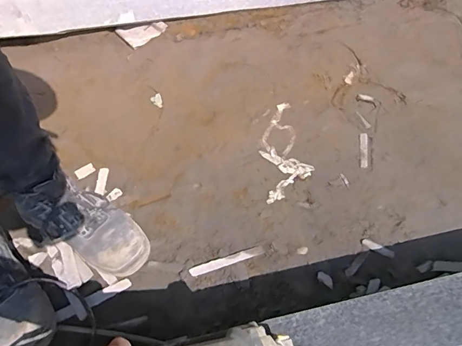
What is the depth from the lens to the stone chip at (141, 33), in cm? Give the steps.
Opposite edges: (116, 34), (167, 25)
Physical size across the view ≈ 14.0 cm
Size in pixels = √((167 - 116)² + (34 - 25)²) = 52 px
Focal length ≈ 400 px
Depth = focal length · physical size / size in pixels = 400 · 14.0 / 52 = 107.7 cm
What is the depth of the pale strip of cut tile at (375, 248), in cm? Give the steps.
Opposite edges: (360, 240), (394, 256)
Physical size across the view ≈ 7.8 cm
Size in pixels = √((394 - 360)² + (256 - 240)²) = 38 px
Depth = focal length · physical size / size in pixels = 400 · 7.8 / 38 = 82.1 cm
